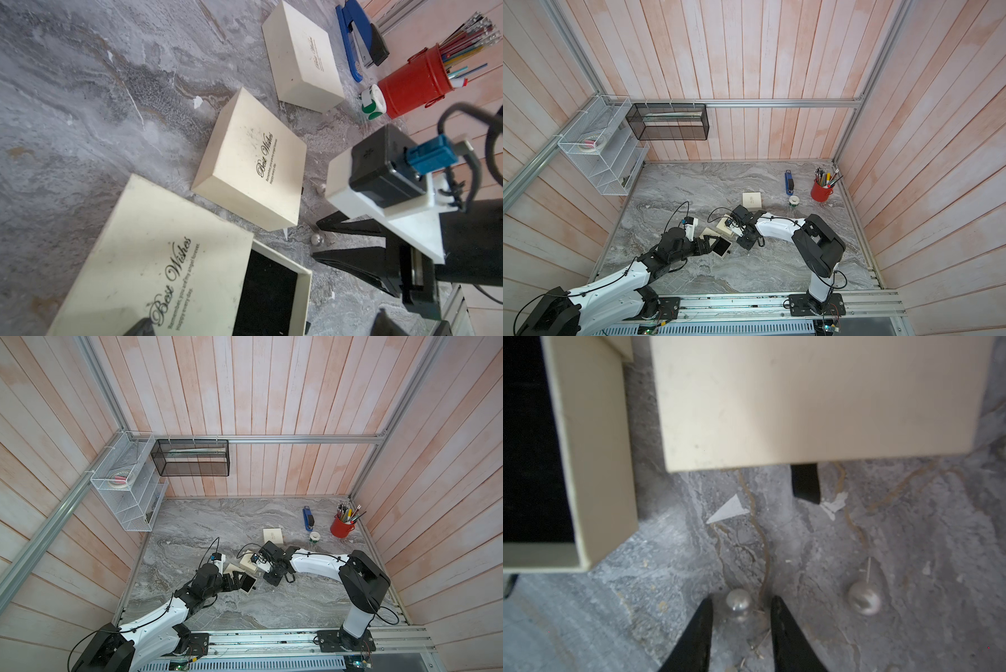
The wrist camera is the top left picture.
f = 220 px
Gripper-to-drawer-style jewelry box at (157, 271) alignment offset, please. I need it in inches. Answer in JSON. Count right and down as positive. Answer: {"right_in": -2.0, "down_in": -0.5}
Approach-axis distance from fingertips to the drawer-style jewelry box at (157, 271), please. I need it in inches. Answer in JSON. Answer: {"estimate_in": 0.7}
